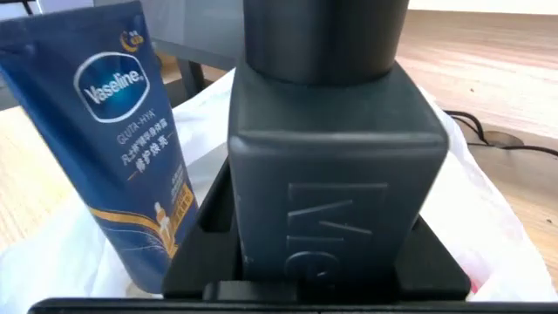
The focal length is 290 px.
Question: What's the z-distance of the surface at x=493, y=57 from the camera? Answer in cm. Just the number.
Answer: 35.4

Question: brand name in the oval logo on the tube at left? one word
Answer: Vaseline

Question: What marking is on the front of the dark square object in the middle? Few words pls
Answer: raised lettering, same dark colour

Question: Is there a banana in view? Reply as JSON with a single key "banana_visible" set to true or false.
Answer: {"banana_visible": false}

Question: checking depth order, the surface at x=98, y=95 or the bottle at x=327, y=166 nearer the camera?
Answer: bottle at x=327, y=166

Question: From where the camera stands, is the surface at x=201, y=133 or the surface at x=190, y=255 closer?
Answer: surface at x=190, y=255

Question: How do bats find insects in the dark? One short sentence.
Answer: Most insect-eating bats use echolocation, making calls and listening for the echoes.

